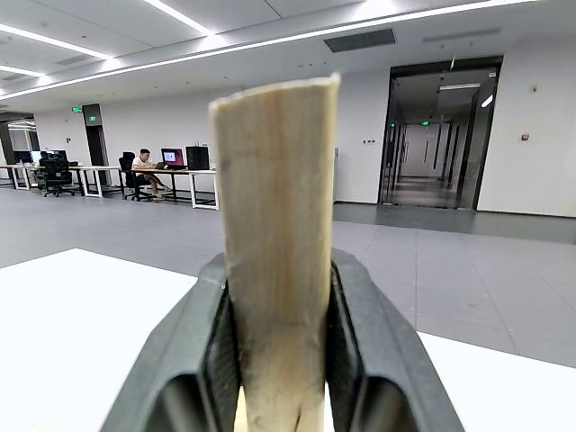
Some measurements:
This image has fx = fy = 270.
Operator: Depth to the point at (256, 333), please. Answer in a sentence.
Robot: The camera sees the point at (256, 333) at a depth of 6.7 centimeters.
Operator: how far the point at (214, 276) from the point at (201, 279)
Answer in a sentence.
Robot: Measured in 3D, the distance from the point at (214, 276) to the point at (201, 279) is 0.3 centimeters.
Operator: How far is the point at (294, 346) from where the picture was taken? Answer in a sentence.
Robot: The z-distance from the camera to the point at (294, 346) is 6.8 centimeters.
